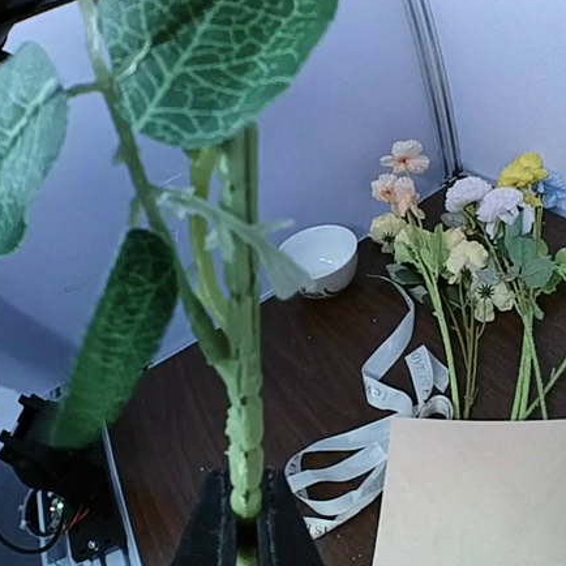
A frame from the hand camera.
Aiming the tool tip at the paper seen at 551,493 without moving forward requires 26.6 centimeters right and 21.5 centimeters down.
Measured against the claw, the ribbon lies right.
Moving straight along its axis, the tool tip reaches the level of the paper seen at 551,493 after 10.6 centimeters.
